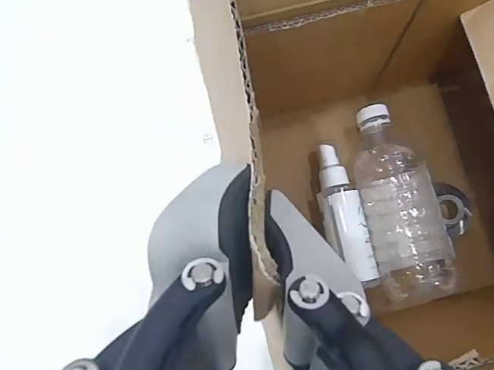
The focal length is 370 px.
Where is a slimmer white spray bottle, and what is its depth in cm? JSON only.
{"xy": [346, 219], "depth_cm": 33.0}
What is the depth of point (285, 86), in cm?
32.5
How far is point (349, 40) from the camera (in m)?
0.272
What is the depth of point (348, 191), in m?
0.335
